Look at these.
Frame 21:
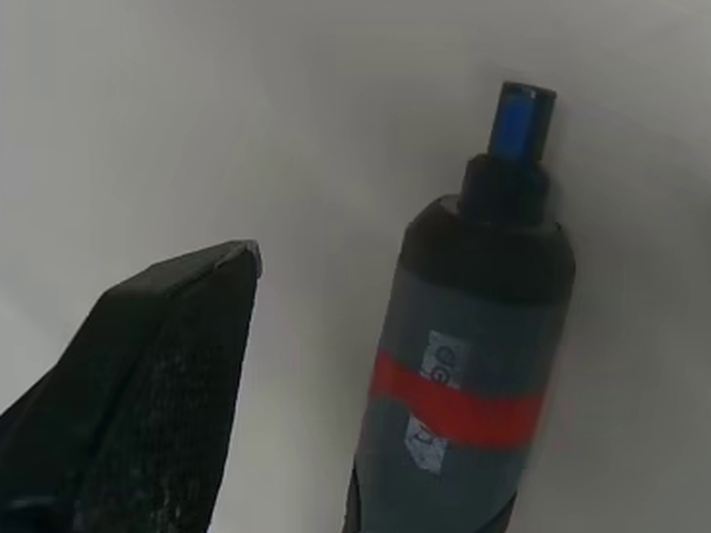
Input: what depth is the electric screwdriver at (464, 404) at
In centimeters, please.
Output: 14
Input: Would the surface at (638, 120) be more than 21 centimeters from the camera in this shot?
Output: Nope
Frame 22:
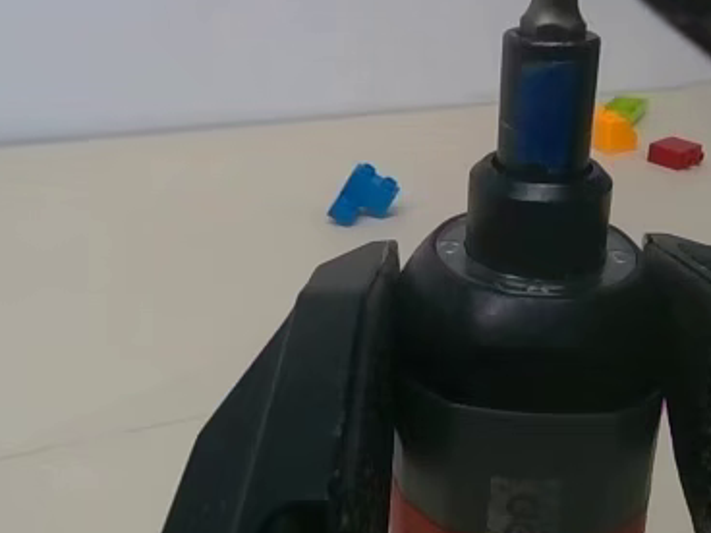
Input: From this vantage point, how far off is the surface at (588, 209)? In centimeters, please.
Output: 8
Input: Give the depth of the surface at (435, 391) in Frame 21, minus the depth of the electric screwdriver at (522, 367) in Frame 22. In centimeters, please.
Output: 6
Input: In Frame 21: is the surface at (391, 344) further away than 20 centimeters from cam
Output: Nope
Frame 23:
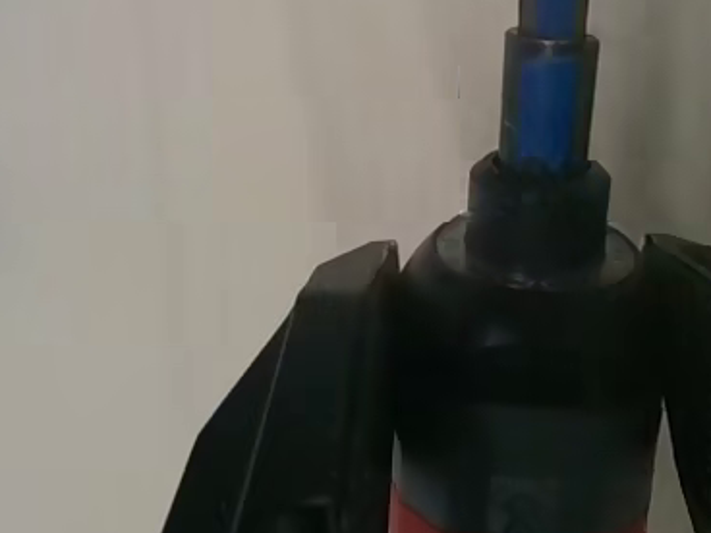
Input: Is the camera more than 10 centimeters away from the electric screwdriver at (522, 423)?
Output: Nope
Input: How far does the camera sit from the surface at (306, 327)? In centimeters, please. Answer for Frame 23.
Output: 8
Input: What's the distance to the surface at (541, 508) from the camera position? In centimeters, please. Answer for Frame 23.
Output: 8
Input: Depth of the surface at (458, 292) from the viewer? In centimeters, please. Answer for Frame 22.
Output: 8
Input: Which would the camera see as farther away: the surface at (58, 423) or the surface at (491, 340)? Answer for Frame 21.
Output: surface at (491, 340)
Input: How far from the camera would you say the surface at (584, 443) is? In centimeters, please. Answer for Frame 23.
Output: 8
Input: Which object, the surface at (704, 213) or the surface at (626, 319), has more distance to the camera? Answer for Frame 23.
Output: surface at (704, 213)
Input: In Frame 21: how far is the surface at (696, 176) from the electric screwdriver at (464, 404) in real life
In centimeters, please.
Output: 6
